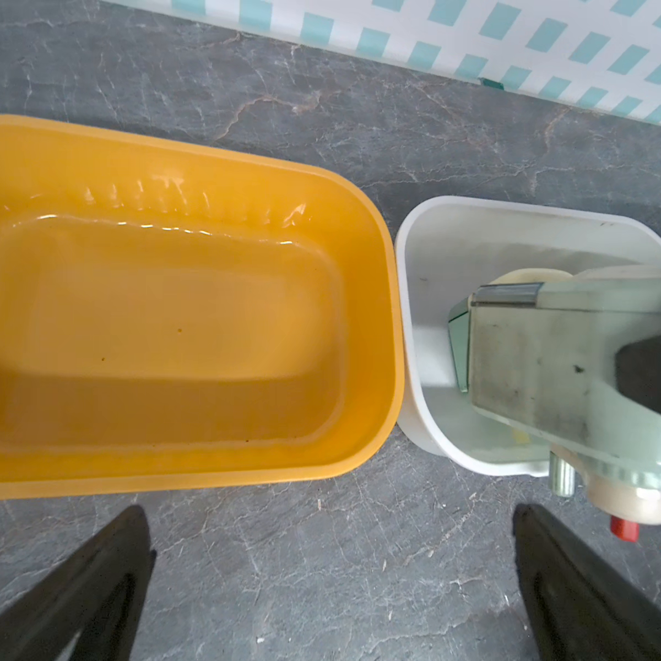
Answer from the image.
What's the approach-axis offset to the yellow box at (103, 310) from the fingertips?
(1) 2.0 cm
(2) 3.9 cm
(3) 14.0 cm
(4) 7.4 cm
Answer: 3
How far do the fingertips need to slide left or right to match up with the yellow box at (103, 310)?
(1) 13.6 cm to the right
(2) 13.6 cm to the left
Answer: 2
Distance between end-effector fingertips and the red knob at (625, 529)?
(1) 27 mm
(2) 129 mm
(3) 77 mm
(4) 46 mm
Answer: 2
